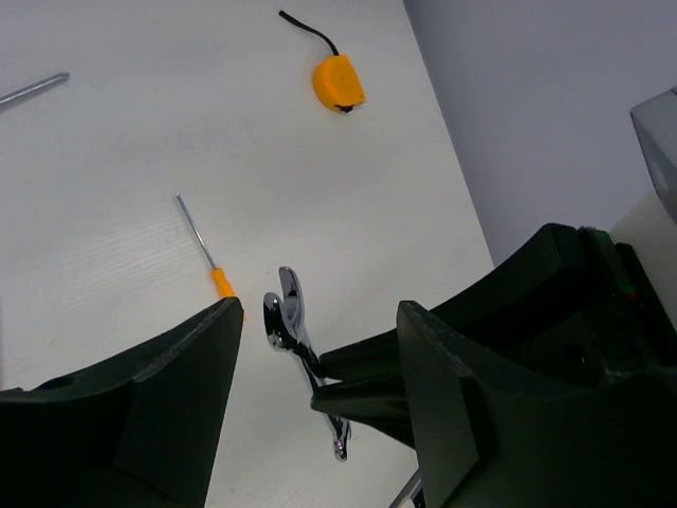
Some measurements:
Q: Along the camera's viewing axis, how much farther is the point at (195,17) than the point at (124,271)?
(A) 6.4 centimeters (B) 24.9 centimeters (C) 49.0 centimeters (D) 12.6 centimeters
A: (A)
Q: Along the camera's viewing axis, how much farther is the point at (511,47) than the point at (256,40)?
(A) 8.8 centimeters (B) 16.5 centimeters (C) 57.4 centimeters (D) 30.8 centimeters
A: (B)
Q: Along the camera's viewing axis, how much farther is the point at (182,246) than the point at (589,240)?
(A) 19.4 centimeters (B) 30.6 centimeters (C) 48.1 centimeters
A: (A)
